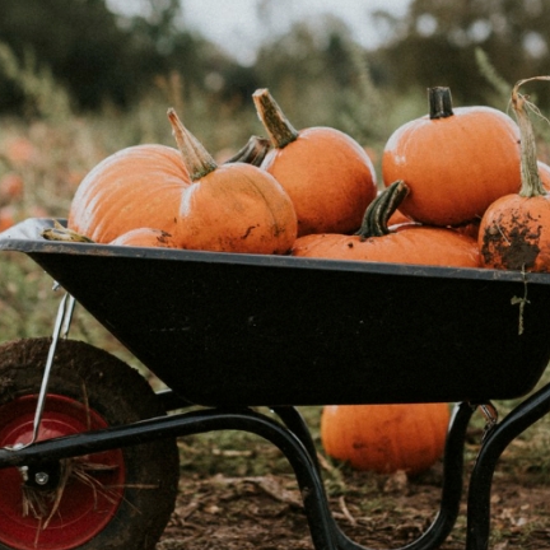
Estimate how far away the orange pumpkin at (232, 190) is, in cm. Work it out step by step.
Opposite edges: (174, 109), (174, 244)
True size ~ 23.3 cm
Size in pixels = 244 - 109 = 135 px
Focal length ~ 1160 px
Depth = focal length * true size / size in pixels = 1160 * 23.3 / 135 = 200.2 cm
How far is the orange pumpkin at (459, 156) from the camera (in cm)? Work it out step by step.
Opposite edges: (443, 86), (443, 226)
True size ~ 25.7 cm
Size in pixels = 226 - 86 = 140 px
Depth = focal length * true size / size in pixels = 1160 * 25.7 / 140 = 212.9 cm
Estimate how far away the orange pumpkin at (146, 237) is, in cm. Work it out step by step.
Opposite edges: (109, 242), (176, 245)
True size ~ 11.7 cm
Size in pixels = sqrt((176 - 109)**2 + (245 - 242)**2) = 67 px
Depth = focal length * true size / size in pixels = 1160 * 11.7 / 67 = 202.6 cm
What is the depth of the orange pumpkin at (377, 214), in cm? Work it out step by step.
Opposite edges: (293, 244), (482, 257)
True size ~ 33.9 cm
Size in pixels = sqrt((482 - 293)**2 + (257 - 244)**2) = 189 px
Depth = focal length * true size / size in pixels = 1160 * 33.9 / 189 = 208.1 cm
